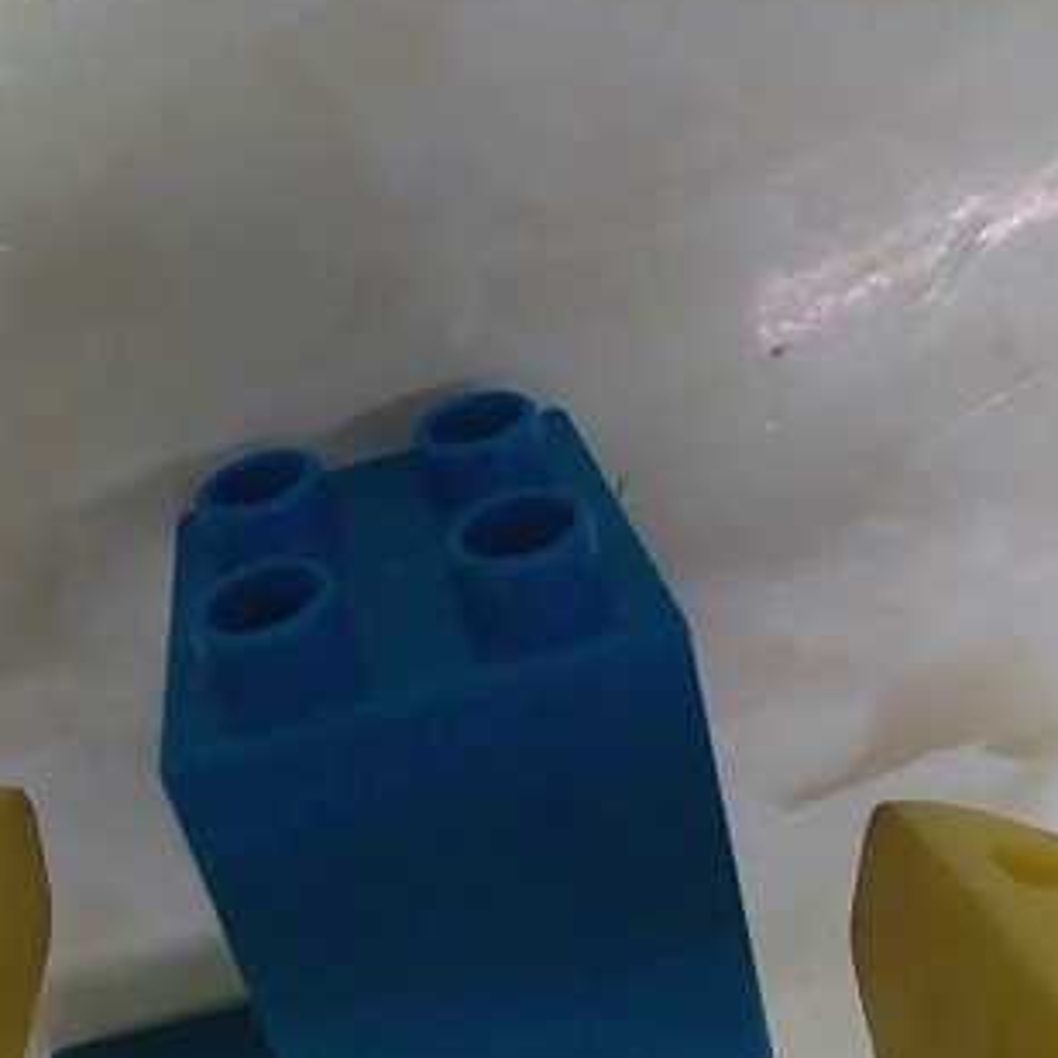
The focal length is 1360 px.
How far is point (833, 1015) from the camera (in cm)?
13.6
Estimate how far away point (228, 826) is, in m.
0.077
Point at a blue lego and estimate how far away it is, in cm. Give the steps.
Location: (458, 791)
Endpoints: (196, 857), (704, 709)
Apparent size = √((704 - 196)² + (857 - 709)²) = 529 px
True size ≈ 3.0 cm
Depth = focal length × true size / apparent size = 1360 × 3.0 / 529 = 7.7 cm
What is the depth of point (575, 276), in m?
0.103
